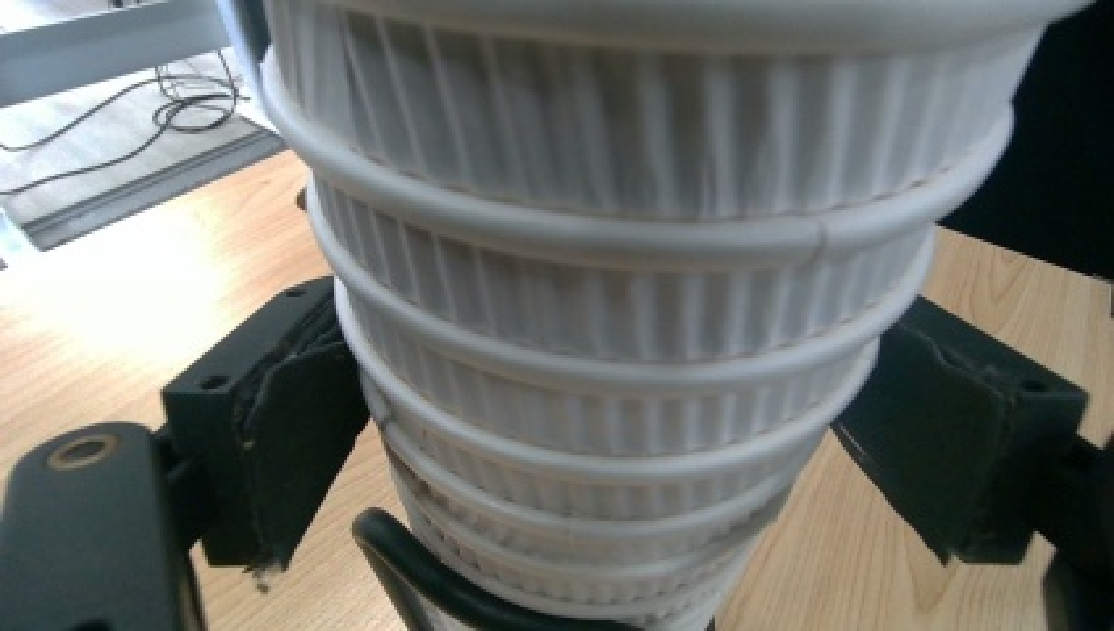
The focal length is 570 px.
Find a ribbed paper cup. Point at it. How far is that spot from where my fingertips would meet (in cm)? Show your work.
Where the fingertips would meet: at (607, 325), depth ≈ 11.2 cm
Ribbed paper cup: at (744, 109), depth ≈ 3.4 cm
Ahead = object depth - fingertip depth = 3.4 - 11.2 = -7.8 cm
Right of the fingertips ≈ 0.1 cm
Down from the fingertips ≈ -1.4 cm
Total distance = √(ahead² + right² + down²) = √((-7.8)² + 0.1² + (-1.4)²) = 7.9 cm
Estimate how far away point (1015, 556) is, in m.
0.07
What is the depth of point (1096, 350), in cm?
32.4
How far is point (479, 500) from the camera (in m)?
0.06
